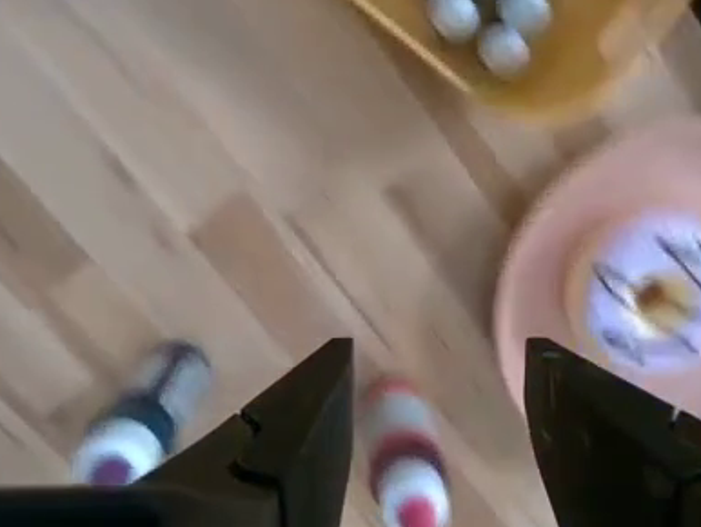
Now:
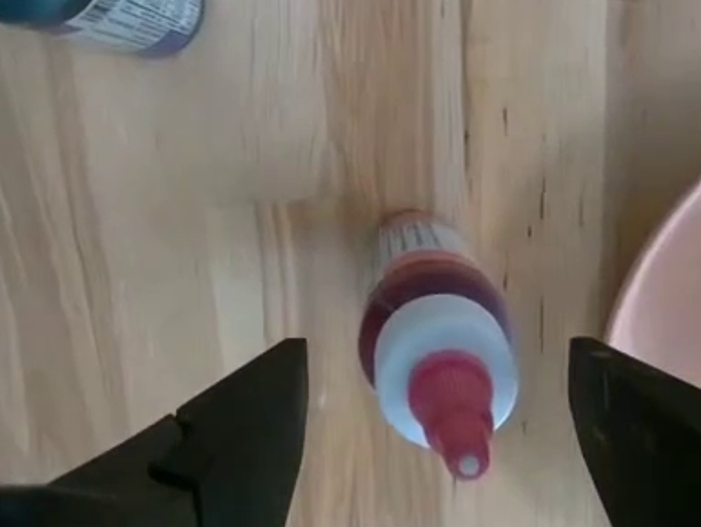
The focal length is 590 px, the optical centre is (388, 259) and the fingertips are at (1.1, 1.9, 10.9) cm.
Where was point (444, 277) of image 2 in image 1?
[407, 442]
